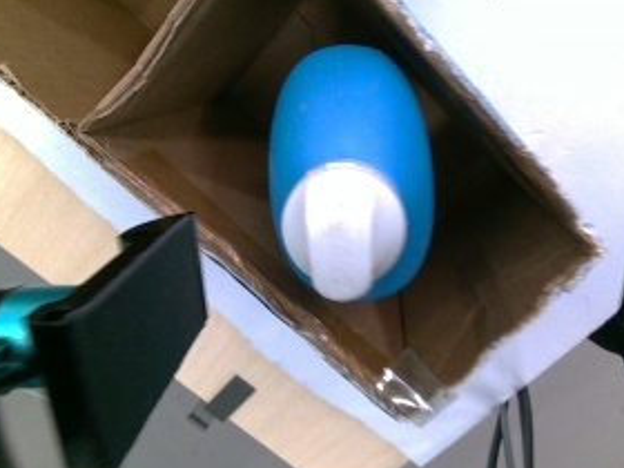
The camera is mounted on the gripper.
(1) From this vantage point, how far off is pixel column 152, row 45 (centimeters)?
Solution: 15.3 cm
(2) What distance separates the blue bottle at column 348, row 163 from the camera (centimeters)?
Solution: 13.0 cm
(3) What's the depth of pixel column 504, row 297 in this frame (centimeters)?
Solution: 18.1 cm
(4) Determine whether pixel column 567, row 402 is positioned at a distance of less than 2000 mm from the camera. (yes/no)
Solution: yes
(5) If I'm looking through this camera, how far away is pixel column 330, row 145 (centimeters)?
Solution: 13.8 cm
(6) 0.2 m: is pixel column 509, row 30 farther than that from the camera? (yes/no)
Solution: yes
